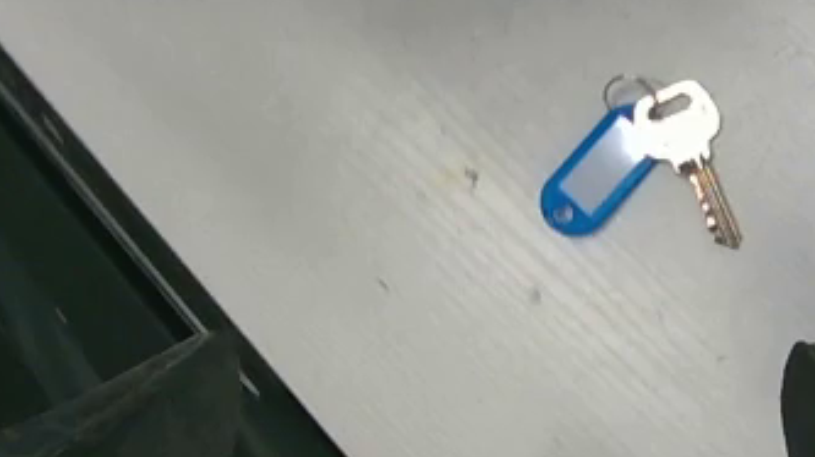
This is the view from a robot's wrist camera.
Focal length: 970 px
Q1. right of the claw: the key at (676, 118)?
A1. Yes.

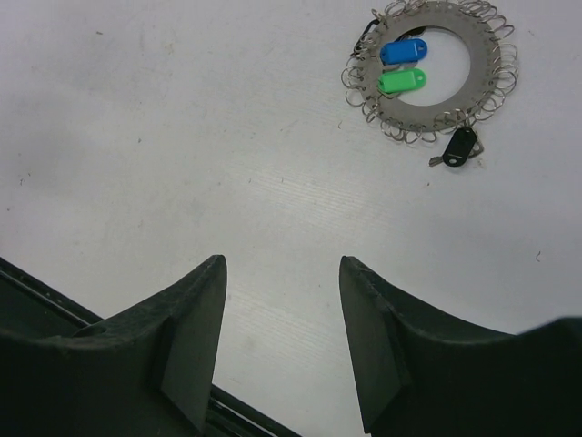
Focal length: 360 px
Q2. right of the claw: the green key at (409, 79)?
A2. Yes.

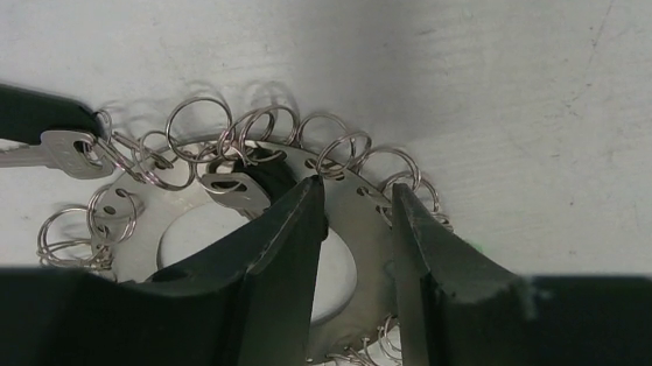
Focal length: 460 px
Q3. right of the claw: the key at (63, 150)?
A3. No.

